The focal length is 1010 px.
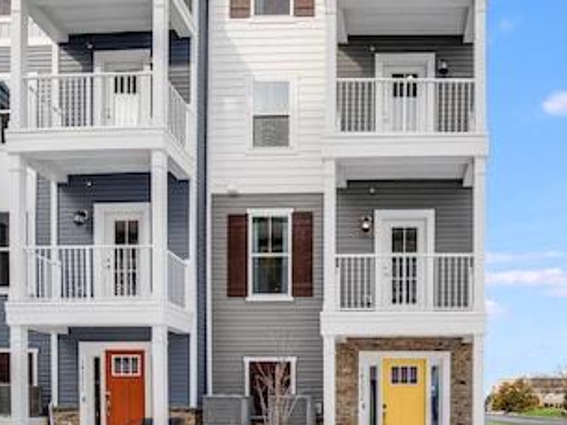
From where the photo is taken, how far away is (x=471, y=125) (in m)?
19.1

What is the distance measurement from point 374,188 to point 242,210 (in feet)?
9.16

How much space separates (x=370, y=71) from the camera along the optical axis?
2055 cm

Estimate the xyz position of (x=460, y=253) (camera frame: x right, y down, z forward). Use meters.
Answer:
(3.46, 0.81, 19.72)

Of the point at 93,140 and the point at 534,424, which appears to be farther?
the point at 534,424

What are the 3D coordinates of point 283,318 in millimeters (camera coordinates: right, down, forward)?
(16, 2144, 20843)

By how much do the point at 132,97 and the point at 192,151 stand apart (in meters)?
1.95

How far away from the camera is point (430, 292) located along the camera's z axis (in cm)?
1872

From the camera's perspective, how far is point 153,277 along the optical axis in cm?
1917

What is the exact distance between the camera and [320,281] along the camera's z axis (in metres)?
20.8

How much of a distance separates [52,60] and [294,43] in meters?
5.07

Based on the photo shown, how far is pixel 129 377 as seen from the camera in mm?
21086

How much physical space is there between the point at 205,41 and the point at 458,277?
7.16 m

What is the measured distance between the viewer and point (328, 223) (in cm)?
1876

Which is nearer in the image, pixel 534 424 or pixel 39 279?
pixel 39 279

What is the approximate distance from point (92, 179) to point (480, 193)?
812cm

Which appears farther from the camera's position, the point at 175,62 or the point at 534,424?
the point at 534,424

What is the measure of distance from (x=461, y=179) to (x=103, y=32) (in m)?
8.04

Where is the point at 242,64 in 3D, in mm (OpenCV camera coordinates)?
(-844, -3094, 21161)

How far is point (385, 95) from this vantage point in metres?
19.8

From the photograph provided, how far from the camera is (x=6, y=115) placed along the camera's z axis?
22.6m
